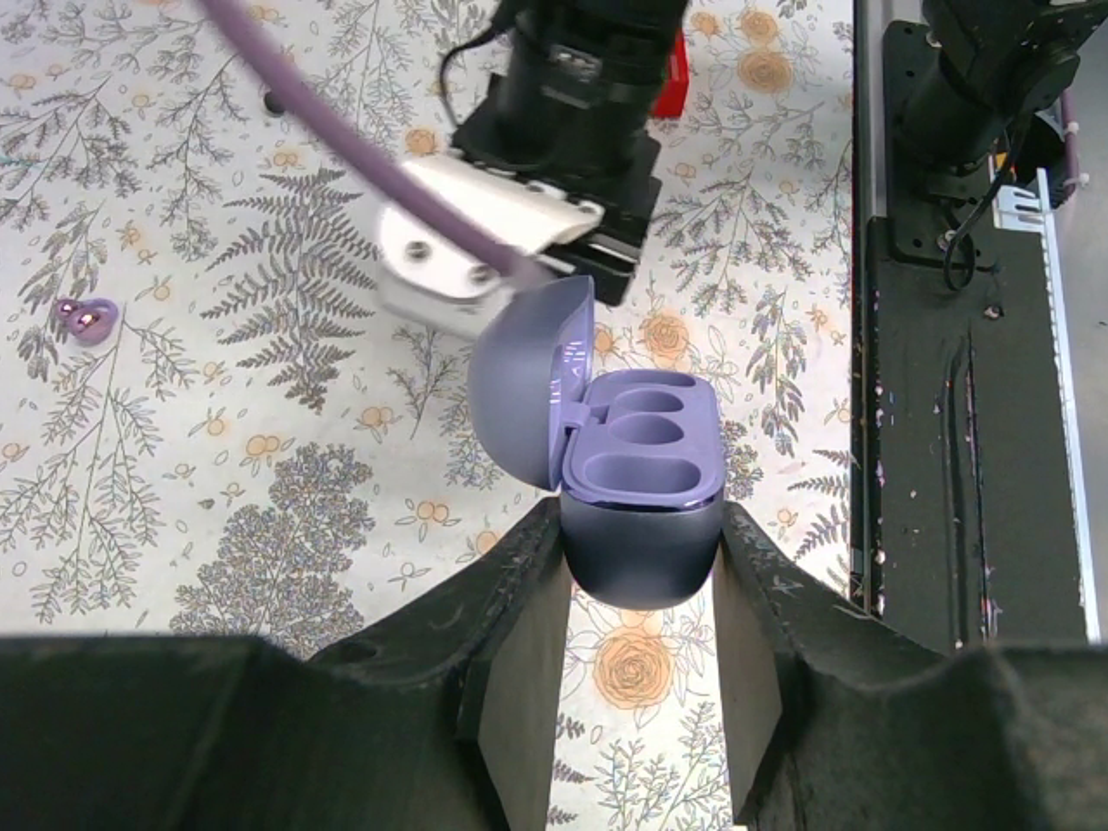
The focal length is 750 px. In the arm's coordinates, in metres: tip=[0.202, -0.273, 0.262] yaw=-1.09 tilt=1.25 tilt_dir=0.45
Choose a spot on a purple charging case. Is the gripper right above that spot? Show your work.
Purple charging case: at (608, 437)
Spot straight below the gripper: (640, 516)
Gap right in the image ≈ -0.008 m
Gap up in the image ≈ 0.008 m
Image right, in the arm's axes = (cos(yaw), sin(yaw)) = (cos(-1.09), sin(-1.09)) = (0.462, -0.887)
Image up, in the arm's axes = (-sin(yaw), cos(yaw)) = (0.887, 0.462)
Move = gap right · image right + gap up · image up = -0.008 · (0.462, -0.887) + 0.008 · (0.887, 0.462) = (0.003, 0.011) m
Target = tip + move = (0.202, -0.273) + (0.003, 0.011) = (0.205, -0.262) m
Length of the move = √(0.003² + 0.011²) = 0.011 m
Lined up (within 0.02 m)? 0.011 < 0.02, so yes
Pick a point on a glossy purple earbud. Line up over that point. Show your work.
Glossy purple earbud: at (89, 315)
Spot straight below the gripper: (640, 516)
Gap right in the image ≈ -0.273 m
Gap up in the image ≈ 0.158 m
Image right, in the arm's axes = (cos(yaw), sin(yaw)) = (cos(-1.09), sin(-1.09)) = (0.462, -0.887)
Image up, in the arm's axes = (-sin(yaw), cos(yaw)) = (0.887, 0.462)
Move = gap right · image right + gap up · image up = -0.273 · (0.462, -0.887) + 0.158 · (0.887, 0.462) = (0.014, 0.315) m
Target = tip + move = (0.202, -0.273) + (0.014, 0.315) = (0.216, 0.042) m
Length of the move = √(0.014² + 0.315²) = 0.315 m
Lined up before moving (within 0.02 m)? 0.315 ≥ 0.02, so no
